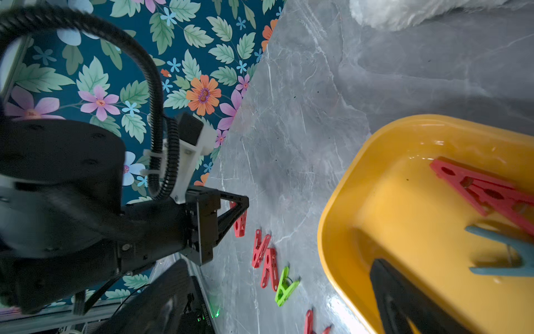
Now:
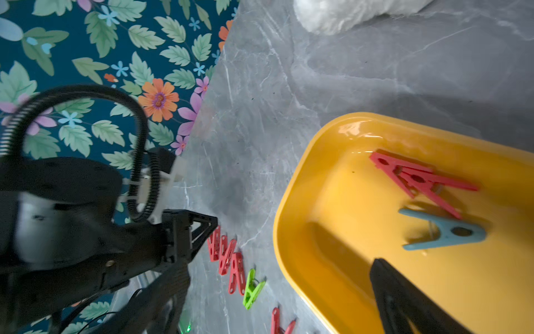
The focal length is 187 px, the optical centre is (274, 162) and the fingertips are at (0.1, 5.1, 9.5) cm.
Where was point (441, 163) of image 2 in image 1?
[527, 178]
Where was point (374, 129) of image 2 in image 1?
[441, 134]
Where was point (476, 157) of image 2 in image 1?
out of view
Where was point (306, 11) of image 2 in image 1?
[375, 5]
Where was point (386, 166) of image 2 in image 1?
[451, 176]
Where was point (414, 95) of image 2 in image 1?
[491, 99]
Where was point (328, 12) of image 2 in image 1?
[399, 5]
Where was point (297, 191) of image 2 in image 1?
[345, 193]
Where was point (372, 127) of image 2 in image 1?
[438, 132]
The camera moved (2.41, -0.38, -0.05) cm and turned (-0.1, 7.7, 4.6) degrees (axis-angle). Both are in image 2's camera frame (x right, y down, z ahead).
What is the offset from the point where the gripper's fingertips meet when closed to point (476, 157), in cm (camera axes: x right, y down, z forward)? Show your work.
Match in image 1: out of view, so can't triangulate
Estimated depth ≈ 13.2 cm
Right of the camera = (x − centre x) × depth ÷ focal length = (476 − 274) × 13.2 ÷ 187 = 14.3 cm
Down from the camera = (y − centre y) × depth ÷ focal length = (157 − 162) × 13.2 ÷ 187 = -0.4 cm
Offset = (right, down, depth) − fingertips = (14.3, -0.4, 13.2) − (0.1, 5.1, 9.5) = (14.2, -5.5, 3.7) cm
Would the fingertips close on that exact spot? no
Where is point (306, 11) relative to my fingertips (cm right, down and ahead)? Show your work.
Match in image 1: (375, 5)
Lens distortion: small
With the camera's turn undone = (375, 5) rotated by (0.1, -7.7, -4.6) degrees = (333, 7)
Shift in x = 333 − 306 = 27 px
Pixels from centre = 333 − 274 = 59 px
Depth = (focal length × move right − pixels from centre × move ahead) ÷ shift = (187 × 2.41 − 59 × (-0.05)) ÷ 27 = (450.67 − (-2.95)) ÷ 27 = 453.62 ÷ 27 = 16.8 cm
Right of the camera ≈ 2.9 cm
Down from the camera ≈ -12.7 cm
Offset = (right, down, depth) − fingertips = (2.9, -12.7, 16.8) − (0.1, 5.1, 9.5) = (2.8, -17.8, 7.3) cm
Would the fingertips close on that exact spot? no
